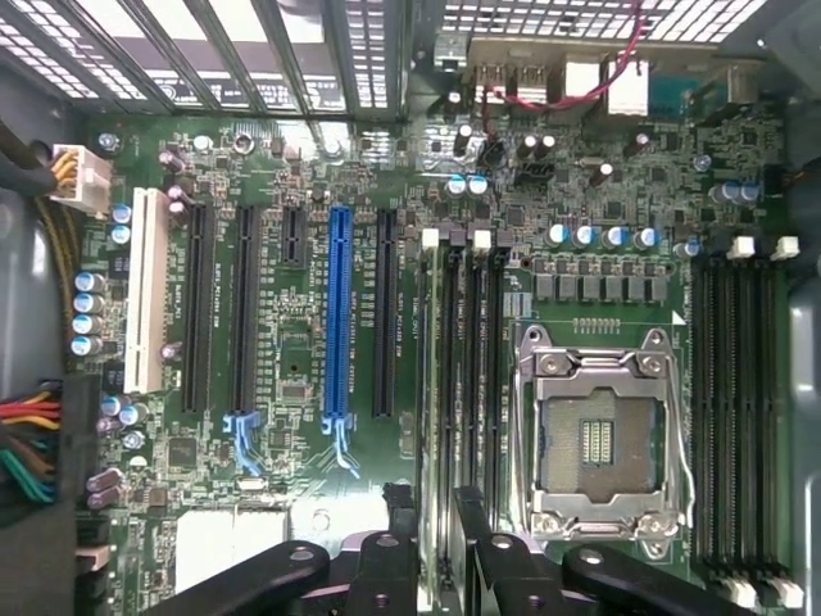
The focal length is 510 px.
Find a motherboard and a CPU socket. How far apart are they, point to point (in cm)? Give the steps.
Motherboard: pixel (554, 372), depth ~ 22.3 cm
CPU socket: pixel (597, 448), depth ~ 22.6 cm
Difference in the image plane ~ 4.0 cm
Depth difference = 22.6 - 22.3 = 0.3 cm
Distance = sqrt(difference in the image plane**2 + depth difference**2) = sqrt(4.0**2 + 0.3**2) = 4.0 cm
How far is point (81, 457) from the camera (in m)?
0.206
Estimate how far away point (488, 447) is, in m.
0.225
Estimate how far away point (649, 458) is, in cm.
22.6
